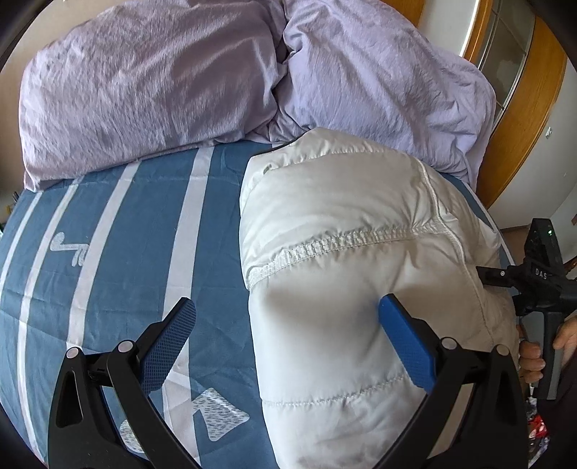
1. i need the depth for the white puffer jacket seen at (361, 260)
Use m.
0.114 m.
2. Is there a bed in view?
Yes.
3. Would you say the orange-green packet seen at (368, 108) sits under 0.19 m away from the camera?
Orange-green packet not found.
